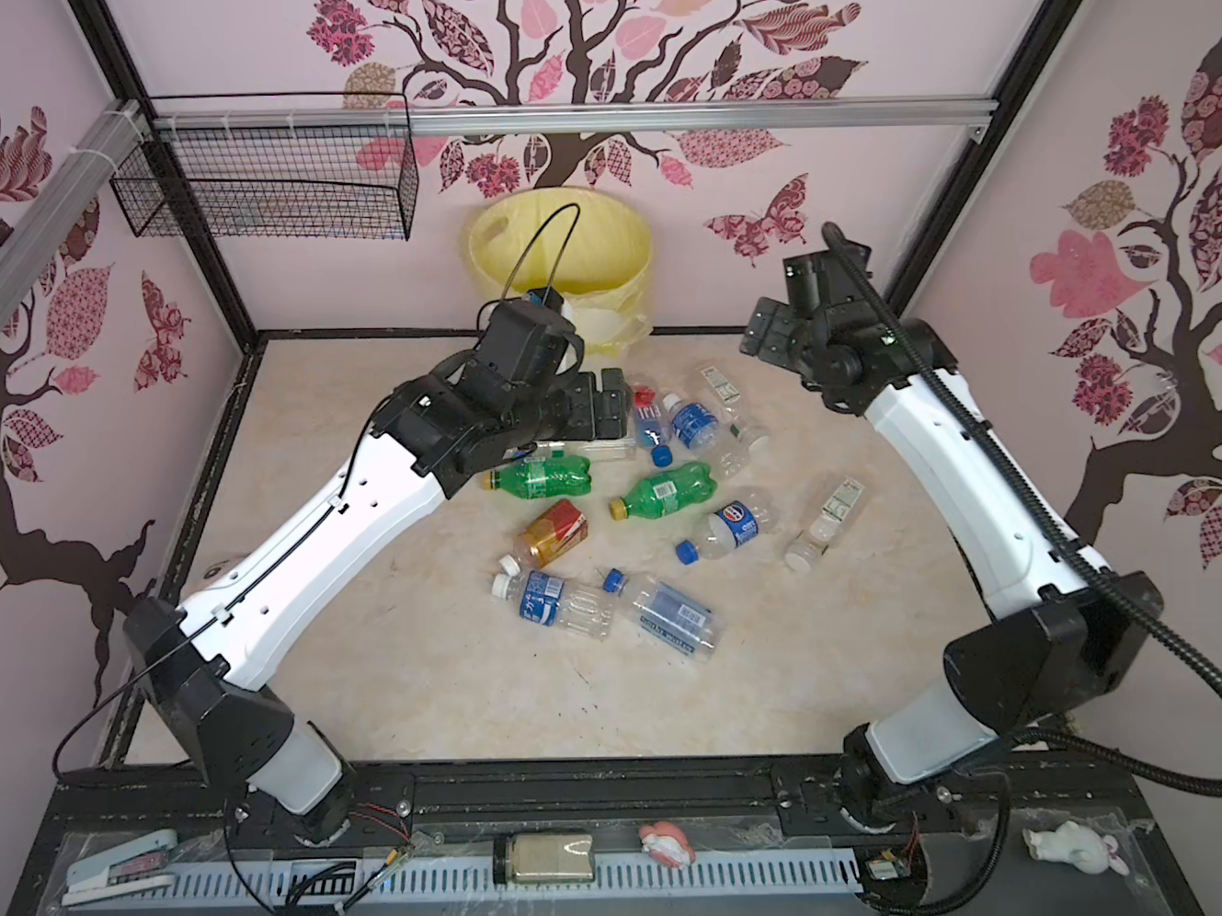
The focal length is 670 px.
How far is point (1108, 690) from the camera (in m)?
0.465
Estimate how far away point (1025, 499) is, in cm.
46.4
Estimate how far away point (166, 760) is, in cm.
79.6
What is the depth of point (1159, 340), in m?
0.730
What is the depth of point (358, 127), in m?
0.930
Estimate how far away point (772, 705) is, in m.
0.830
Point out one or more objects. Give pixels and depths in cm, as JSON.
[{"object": "black wire basket", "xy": [333, 152], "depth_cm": 94.3}, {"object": "beige rectangular box", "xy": [535, 858], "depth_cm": 69.0}, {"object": "pink white small toy", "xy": [666, 841], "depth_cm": 68.4}, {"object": "white plush toy", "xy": [1077, 846], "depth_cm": 70.5}]
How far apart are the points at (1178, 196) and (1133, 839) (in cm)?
69.8
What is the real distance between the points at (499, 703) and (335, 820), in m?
0.229
